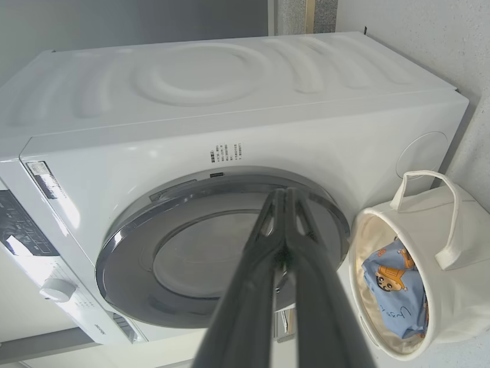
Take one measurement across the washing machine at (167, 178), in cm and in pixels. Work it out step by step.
True span ≈ 84.9 cm
Opposite edges: (39, 292), (331, 33)
Span in the image = √((331 - 39)² + (292 - 33)²) = 390 px
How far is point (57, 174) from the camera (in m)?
0.389
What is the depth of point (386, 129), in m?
0.482
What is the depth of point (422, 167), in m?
0.559
